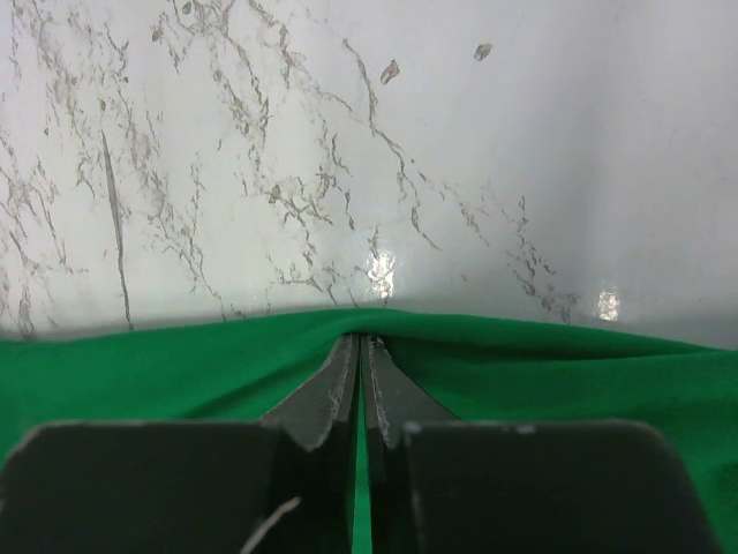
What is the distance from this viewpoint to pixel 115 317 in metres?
0.199

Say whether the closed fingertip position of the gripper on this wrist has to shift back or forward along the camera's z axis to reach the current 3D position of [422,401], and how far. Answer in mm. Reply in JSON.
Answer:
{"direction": "back", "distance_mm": 61}

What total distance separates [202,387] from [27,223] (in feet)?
0.403

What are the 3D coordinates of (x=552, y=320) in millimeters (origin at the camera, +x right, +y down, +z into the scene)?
(54, 12, 131)

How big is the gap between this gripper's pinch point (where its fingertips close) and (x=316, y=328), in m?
0.017

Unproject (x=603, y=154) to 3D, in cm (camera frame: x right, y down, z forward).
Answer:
(6.3, -3.3, 11.8)

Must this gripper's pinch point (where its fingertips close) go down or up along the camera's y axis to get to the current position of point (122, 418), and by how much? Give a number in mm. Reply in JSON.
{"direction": "down", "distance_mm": 41}

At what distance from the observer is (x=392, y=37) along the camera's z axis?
0.133m

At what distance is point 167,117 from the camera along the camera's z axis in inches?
6.62

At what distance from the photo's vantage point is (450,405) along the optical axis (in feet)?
0.461

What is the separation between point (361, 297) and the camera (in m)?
0.152

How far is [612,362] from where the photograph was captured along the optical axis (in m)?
0.118

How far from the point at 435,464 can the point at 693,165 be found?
0.118 m

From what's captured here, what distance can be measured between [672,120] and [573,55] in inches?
1.17

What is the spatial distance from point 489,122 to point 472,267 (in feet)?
0.137

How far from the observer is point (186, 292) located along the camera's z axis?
18.1 centimetres

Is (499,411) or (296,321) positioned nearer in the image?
(499,411)

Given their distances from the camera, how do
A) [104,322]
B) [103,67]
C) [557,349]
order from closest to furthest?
[557,349]
[103,67]
[104,322]

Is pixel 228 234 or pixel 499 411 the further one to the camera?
pixel 228 234

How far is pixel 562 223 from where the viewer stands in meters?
0.125

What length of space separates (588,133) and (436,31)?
51 millimetres

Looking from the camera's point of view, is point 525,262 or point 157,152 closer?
point 525,262

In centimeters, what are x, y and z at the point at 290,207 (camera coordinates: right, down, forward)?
(-2.7, -2.5, 15.6)

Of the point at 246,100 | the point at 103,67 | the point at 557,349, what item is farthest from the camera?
the point at 103,67

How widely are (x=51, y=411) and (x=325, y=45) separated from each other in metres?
0.210

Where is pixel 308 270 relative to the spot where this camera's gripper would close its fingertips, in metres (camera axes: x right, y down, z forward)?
(-0.018, -0.023, 0.009)

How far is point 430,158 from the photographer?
0.444ft
